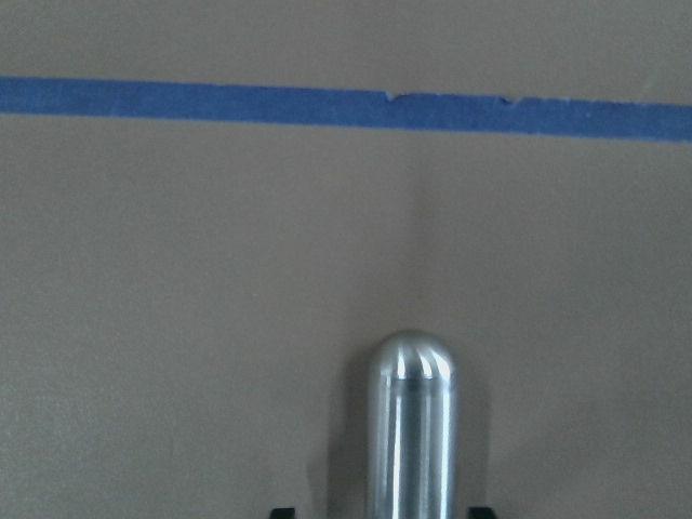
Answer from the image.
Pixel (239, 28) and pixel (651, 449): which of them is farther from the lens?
Pixel (651, 449)
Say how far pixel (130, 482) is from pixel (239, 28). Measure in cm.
14.1 cm
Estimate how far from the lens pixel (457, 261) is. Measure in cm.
14.5 cm
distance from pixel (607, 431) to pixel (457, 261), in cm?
7.1 cm
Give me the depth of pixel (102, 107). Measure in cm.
13.8 cm
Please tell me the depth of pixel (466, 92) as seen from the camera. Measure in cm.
13.6 cm
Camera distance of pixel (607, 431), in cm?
15.4 cm
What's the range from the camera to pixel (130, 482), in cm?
15.9 cm
